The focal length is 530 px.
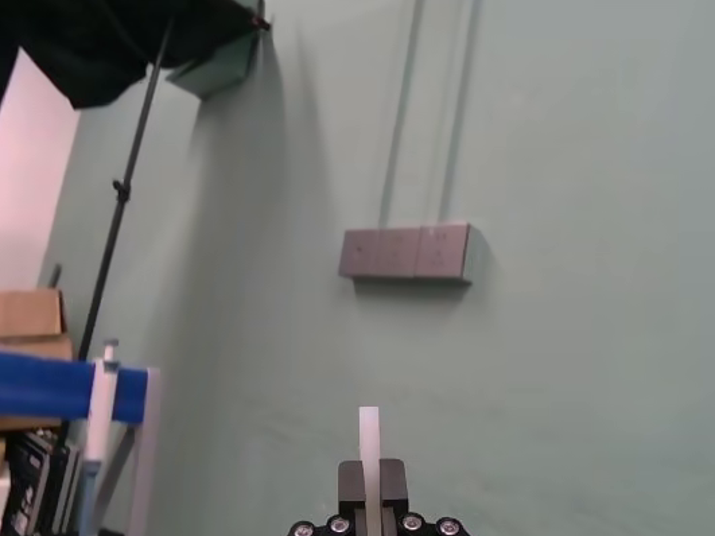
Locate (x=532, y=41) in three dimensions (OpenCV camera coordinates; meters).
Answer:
(0.281, -0.365, 0.870)

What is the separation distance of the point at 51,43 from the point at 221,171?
0.486 metres

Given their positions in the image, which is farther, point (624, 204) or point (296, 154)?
point (296, 154)

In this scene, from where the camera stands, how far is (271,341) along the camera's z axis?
3.692 ft

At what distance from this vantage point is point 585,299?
70.6 cm

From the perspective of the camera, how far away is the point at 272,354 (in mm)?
1111

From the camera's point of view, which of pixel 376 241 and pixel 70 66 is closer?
pixel 376 241

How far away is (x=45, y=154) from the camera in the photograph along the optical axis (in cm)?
249.6

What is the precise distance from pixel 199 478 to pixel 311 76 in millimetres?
975

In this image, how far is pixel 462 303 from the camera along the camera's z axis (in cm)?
83.0

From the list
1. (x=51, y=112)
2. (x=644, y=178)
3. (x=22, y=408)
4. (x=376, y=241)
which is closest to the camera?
(x=22, y=408)

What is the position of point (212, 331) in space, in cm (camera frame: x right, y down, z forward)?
(-35.9, 15.8, 129.3)

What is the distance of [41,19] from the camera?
44.79 inches

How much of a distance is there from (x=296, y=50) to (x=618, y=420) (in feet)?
3.684

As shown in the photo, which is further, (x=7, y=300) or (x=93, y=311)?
(x=7, y=300)

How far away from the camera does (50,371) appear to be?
0.606 m

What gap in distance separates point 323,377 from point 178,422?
0.521 meters

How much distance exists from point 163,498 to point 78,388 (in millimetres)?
772

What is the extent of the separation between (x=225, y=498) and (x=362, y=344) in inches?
18.84

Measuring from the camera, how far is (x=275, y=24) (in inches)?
57.47

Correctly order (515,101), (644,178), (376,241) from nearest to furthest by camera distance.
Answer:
(644,178) → (515,101) → (376,241)

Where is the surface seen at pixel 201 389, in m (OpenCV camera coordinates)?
(-0.379, 0.296, 1.262)

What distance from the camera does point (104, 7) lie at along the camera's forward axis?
111.5cm
